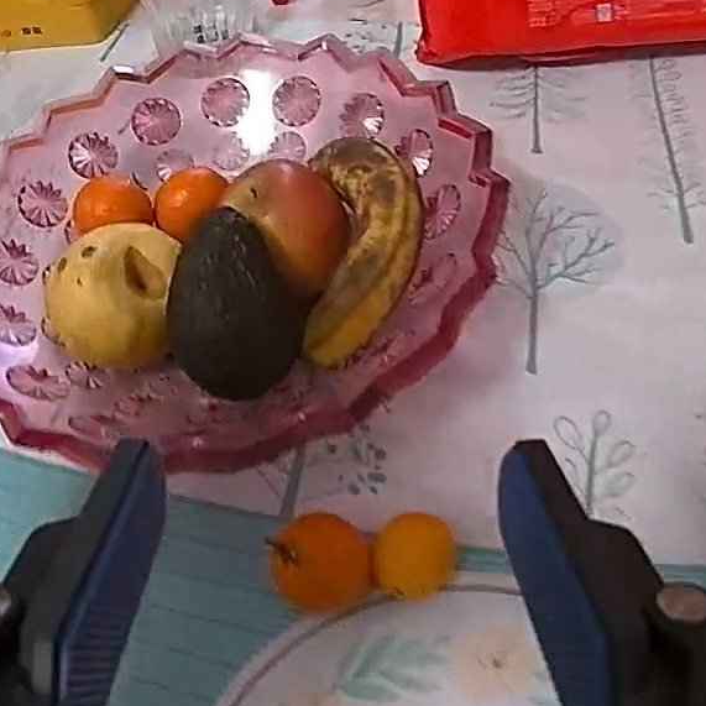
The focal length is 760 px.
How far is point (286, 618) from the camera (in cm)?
28.0
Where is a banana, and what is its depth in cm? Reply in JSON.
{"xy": [378, 191], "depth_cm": 34.8}
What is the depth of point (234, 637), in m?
0.276
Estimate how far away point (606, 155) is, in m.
0.432
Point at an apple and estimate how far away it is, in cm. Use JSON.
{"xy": [289, 202], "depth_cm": 35.1}
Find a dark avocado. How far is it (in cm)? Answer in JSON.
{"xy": [235, 313], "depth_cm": 30.8}
